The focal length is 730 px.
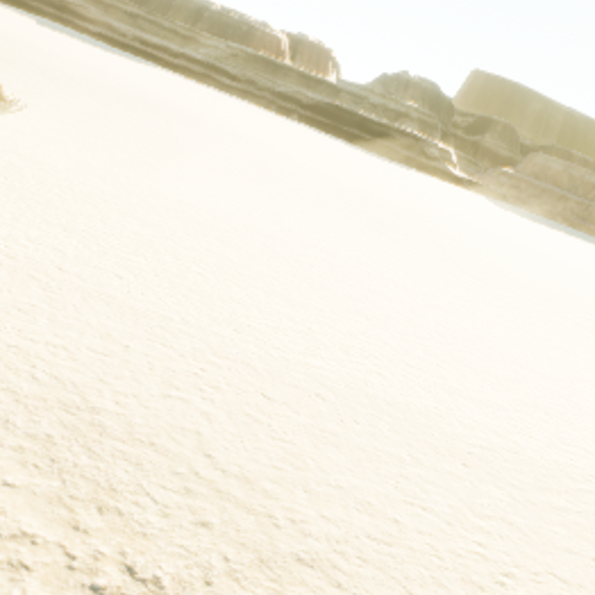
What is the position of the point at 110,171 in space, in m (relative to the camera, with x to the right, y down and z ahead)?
(-4.36, -3.08, 18.59)

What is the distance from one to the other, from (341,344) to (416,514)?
468cm

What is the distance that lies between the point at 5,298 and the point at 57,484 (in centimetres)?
368

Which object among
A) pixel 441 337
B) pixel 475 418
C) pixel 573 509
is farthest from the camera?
pixel 441 337

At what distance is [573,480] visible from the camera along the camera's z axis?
29.8ft

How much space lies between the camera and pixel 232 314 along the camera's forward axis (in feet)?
36.2

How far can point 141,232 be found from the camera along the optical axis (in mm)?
13863

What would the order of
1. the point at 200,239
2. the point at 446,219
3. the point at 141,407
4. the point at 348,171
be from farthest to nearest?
1. the point at 348,171
2. the point at 446,219
3. the point at 200,239
4. the point at 141,407

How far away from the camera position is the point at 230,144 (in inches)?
1475

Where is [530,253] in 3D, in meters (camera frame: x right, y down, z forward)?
(13.85, -2.60, 41.05)

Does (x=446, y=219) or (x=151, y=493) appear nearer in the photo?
(x=151, y=493)

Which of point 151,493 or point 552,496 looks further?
point 552,496

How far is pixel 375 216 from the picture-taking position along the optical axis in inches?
1180

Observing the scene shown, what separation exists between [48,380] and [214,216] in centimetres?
1079

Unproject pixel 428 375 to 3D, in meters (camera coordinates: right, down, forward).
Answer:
(2.13, 1.24, 11.34)

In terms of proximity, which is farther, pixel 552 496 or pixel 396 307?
pixel 396 307

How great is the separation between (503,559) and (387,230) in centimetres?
2103

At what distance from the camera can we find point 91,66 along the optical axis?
56.3 meters

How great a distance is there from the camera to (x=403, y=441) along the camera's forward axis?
853cm

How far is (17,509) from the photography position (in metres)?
5.36

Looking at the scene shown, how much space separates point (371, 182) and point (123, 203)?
3420 centimetres

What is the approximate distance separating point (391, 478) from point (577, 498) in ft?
8.96

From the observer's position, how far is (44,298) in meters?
9.21
